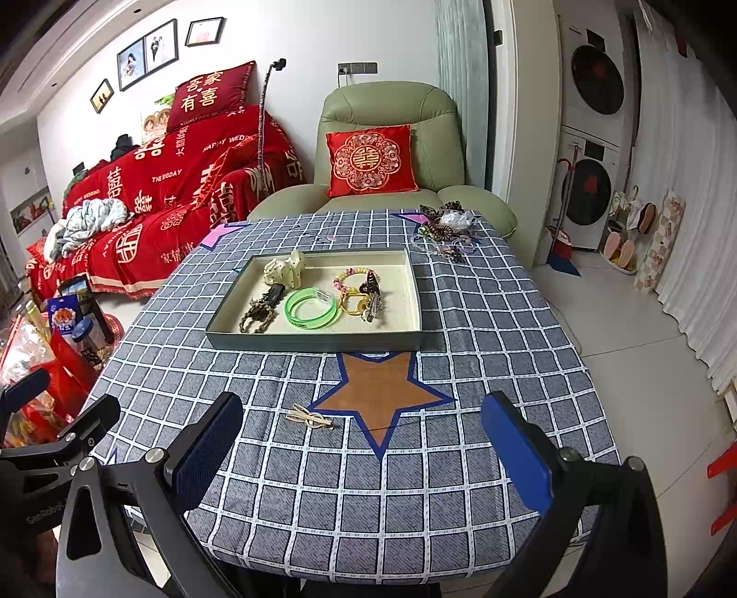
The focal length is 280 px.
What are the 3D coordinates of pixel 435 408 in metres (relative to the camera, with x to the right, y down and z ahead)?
(0.080, 0.101, 0.285)

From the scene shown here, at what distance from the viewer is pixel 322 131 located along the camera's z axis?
127.9 cm

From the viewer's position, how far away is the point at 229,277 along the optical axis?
514 millimetres

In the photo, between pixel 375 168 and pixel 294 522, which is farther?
pixel 375 168

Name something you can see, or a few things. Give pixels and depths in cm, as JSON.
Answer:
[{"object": "tray", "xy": [313, 342], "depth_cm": 34.4}]

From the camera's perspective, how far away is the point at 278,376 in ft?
1.08

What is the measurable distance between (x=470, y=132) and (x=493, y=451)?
1.47 metres

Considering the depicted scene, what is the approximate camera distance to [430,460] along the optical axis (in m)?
0.24

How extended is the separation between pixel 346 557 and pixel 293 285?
0.39 meters

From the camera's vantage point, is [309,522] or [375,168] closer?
[309,522]

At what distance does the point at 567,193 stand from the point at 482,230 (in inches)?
47.41

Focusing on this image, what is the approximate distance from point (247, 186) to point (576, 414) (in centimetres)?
128.0

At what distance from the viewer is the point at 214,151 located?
4.607 feet

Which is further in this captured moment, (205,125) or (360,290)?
(205,125)

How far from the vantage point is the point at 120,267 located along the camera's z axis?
1220mm

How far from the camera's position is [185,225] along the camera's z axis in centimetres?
114.9

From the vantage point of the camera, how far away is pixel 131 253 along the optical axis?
1.18 metres

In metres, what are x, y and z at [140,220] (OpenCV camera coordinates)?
(-1.470, -0.628, 1.391)
